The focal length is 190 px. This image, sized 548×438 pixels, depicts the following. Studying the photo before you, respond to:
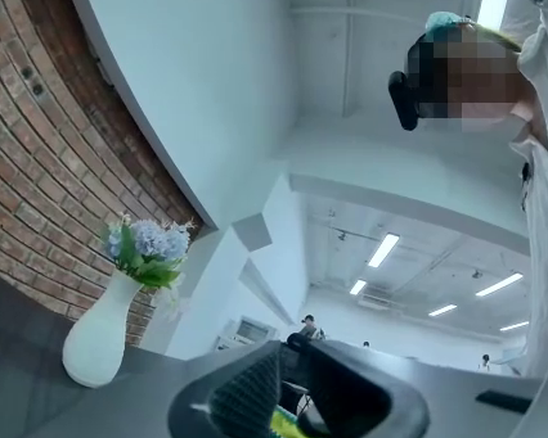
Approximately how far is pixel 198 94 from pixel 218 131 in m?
0.235

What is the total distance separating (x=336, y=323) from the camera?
15.390 ft

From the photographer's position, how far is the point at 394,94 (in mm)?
257

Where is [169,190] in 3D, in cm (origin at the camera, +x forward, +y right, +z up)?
(98.5, -55.4, 15.9)

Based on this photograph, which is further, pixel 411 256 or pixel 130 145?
pixel 411 256

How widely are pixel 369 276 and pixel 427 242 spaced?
1948mm

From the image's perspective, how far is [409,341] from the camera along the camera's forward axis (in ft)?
12.809

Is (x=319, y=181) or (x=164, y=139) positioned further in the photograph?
(x=319, y=181)

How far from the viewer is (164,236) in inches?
10.58

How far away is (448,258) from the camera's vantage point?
2.707m

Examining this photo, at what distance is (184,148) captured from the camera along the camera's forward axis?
0.874 metres

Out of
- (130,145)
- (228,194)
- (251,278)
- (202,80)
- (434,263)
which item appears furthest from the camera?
(434,263)

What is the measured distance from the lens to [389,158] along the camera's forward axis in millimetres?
1517

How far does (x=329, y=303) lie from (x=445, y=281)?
309.3cm

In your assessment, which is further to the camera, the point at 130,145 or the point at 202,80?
the point at 202,80

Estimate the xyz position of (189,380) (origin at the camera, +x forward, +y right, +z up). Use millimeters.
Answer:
(56, -34, -60)

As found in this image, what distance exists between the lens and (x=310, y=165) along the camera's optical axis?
1.609 metres

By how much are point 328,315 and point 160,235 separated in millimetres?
5591

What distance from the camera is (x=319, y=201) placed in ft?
10.249

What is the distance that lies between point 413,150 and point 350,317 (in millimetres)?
4725

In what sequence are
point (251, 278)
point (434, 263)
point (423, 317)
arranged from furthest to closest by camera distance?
point (423, 317) > point (434, 263) > point (251, 278)

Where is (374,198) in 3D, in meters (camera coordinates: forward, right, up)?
(1.422, 0.789, 0.179)

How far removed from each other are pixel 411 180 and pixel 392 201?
0.243m
